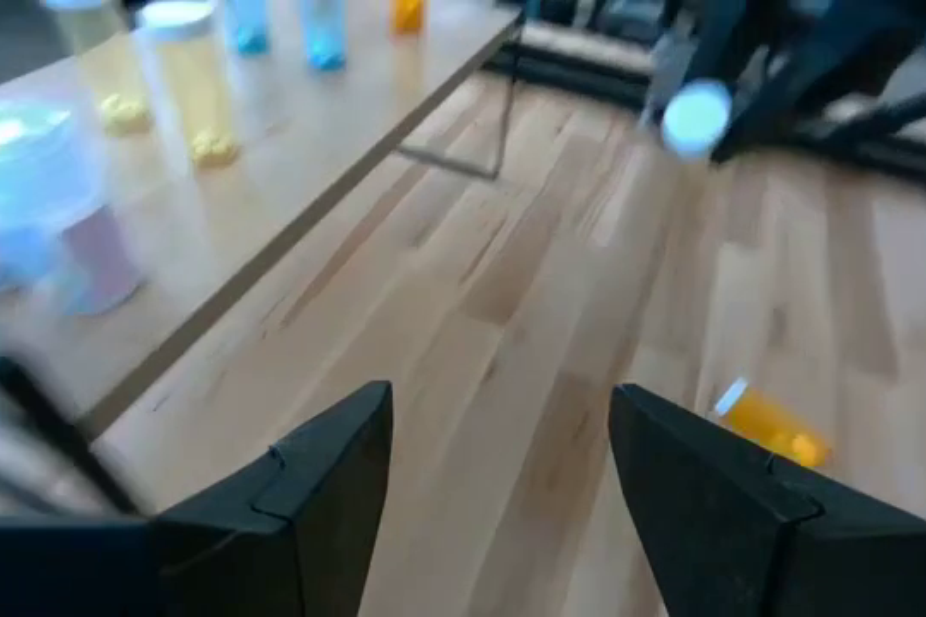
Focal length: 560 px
<question>Could you tell me how far to the left or right the yellow bottle at x=757, y=419 is from the fingers? Reply in plain English.</question>
<answer>The side-to-side move that centers the gripper on the yellow bottle at x=757, y=419 is 16.8 cm to the right.</answer>
<question>In your own frame, how far and which ways do you need to move to touch the small bottle at x=93, y=28? Reply in plain English.</question>
<answer>Along the gripper's own axes, the small bottle at x=93, y=28 is offset from the fingertips by 16.9 cm to the left, 9.0 cm up and 16.7 cm forward.</answer>
<question>How far back from the lens is the yellow bottle at x=757, y=419? Reply in plain English.</question>
<answer>Seen from the camera, the yellow bottle at x=757, y=419 lies at a depth of 33.3 cm.</answer>
<question>how far is the yellow bottle at x=757, y=419 off the gripper line vertically in the hand cam
Reply in plain English.</question>
<answer>The vertical component of the yellow bottle at x=757, y=419's offset from the gripper axis, in the wrist image, is 11.8 cm down.</answer>
